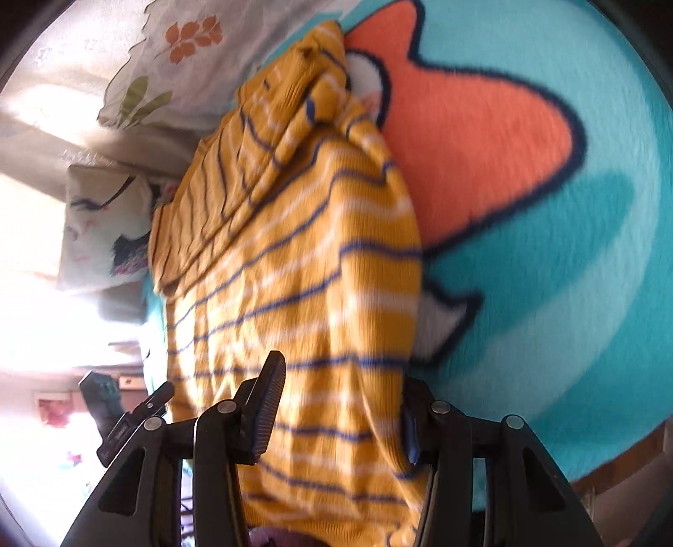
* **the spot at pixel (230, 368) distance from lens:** 21 centimetres
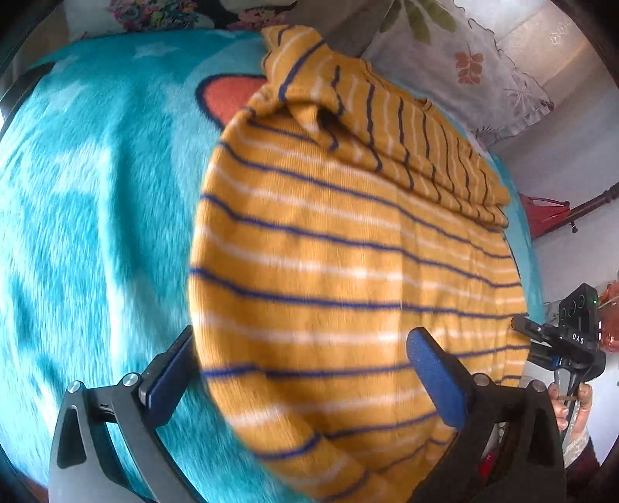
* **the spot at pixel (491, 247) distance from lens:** 25 centimetres
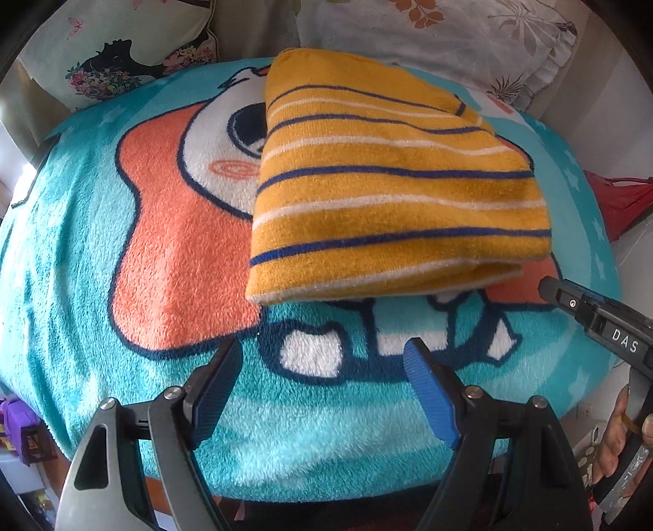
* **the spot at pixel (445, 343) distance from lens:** 16 centimetres
